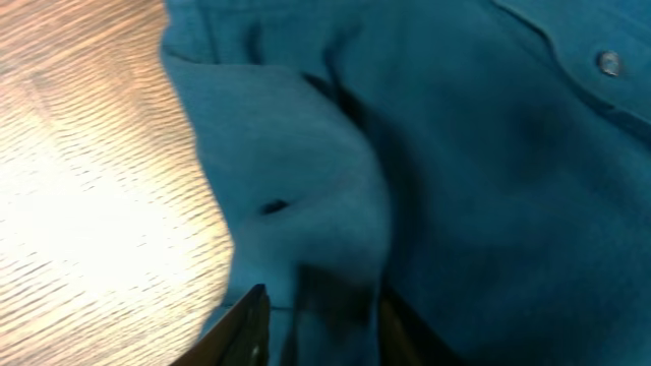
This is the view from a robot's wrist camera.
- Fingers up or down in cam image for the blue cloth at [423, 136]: up
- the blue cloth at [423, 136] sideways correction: right by 4.1 cm
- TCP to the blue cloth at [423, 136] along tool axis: 6.2 cm
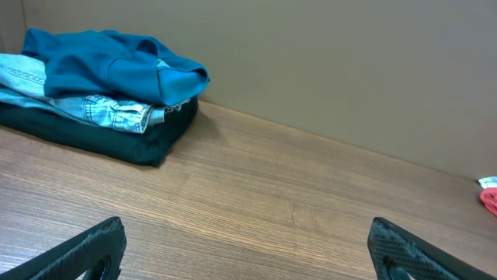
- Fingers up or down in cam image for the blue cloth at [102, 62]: up
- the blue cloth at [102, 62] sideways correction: left by 21.9 cm
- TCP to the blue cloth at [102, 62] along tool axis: 31.6 cm
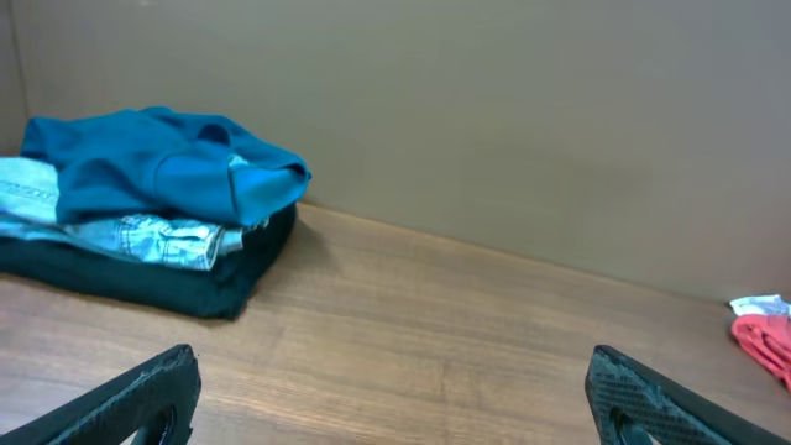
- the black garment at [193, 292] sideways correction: left by 19.0 cm
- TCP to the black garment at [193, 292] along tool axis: 23.6 cm
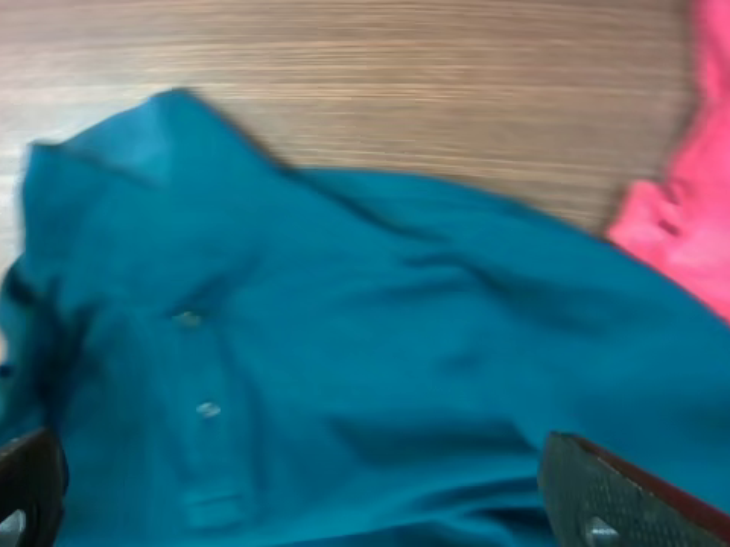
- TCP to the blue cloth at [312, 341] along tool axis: 18.9 cm
